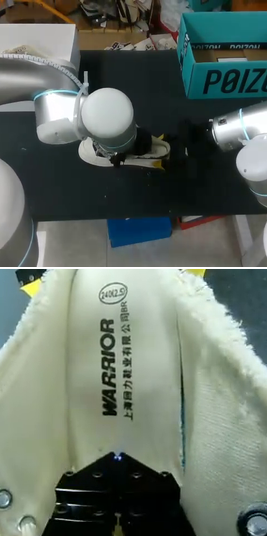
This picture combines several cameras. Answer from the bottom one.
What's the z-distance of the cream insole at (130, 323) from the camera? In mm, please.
90
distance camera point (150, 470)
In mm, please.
91
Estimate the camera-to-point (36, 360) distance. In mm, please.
82
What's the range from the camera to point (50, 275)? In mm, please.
79
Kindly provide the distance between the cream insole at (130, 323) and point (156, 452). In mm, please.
64
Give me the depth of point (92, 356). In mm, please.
100
